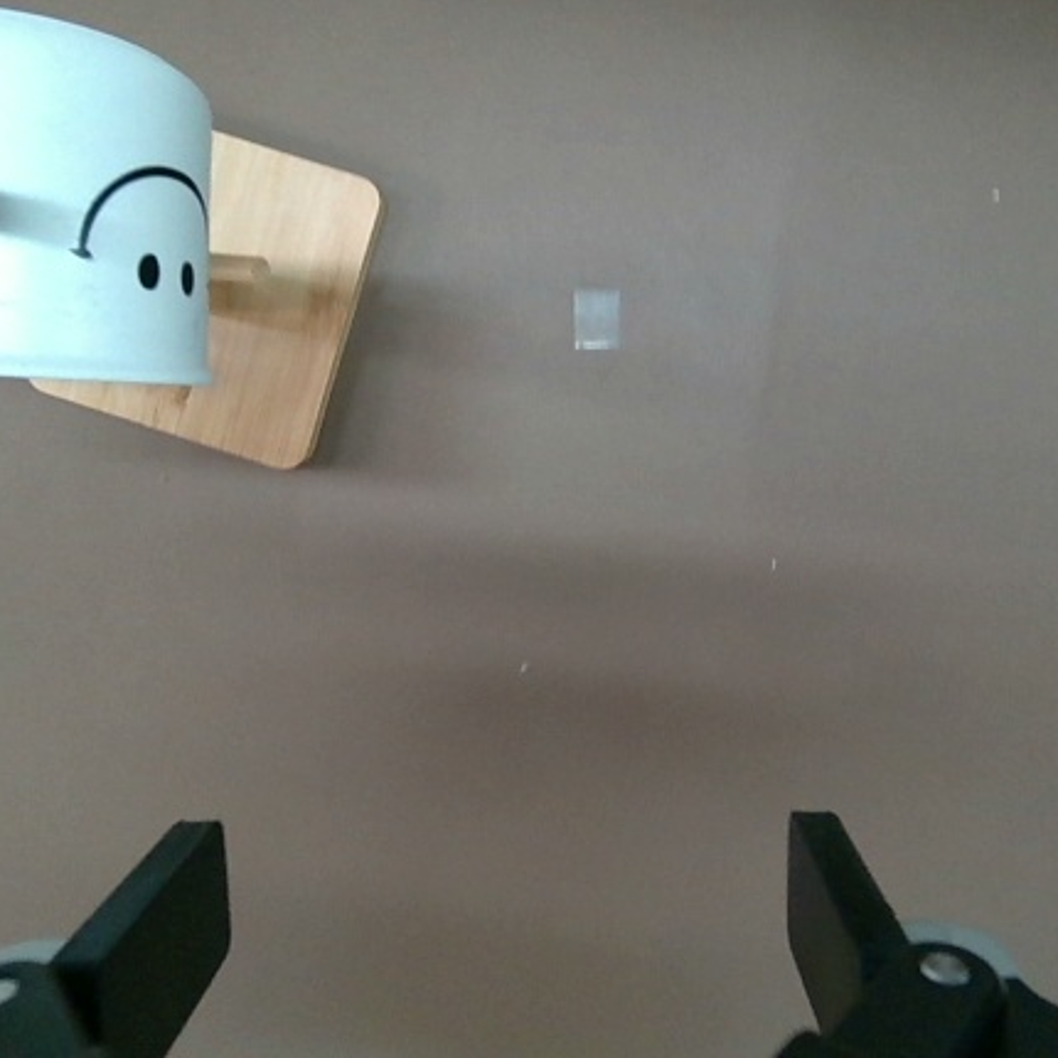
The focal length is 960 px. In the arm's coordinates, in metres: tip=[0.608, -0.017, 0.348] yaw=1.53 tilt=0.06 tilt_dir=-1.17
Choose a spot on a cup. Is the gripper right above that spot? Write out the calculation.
Cup: at (28, 198)
Spot straight below the gripper: (592, 518)
Error right in the image: about -0.121 m
Error up in the image: about 0.123 m
Image right, in the arm's axes = (cos(yaw), sin(yaw)) = (cos(1.53), sin(1.53)) = (0.041, 0.999)
Image up, in the arm's axes = (-sin(yaw), cos(yaw)) = (-0.999, 0.041)
Move = error right * image right + error up * image up = -0.121 * (0.041, 0.999) + 0.123 * (-0.999, 0.041) = (-0.128, -0.116) m
Target = tip + move = (0.608, -0.017) + (-0.128, -0.116) = (0.480, -0.133) m
Distance to move = sqrt((-0.128)^2 + (-0.116)^2) = 0.173 m
Lined up (within 0.02 m)? 0.173 >= 0.02, so no
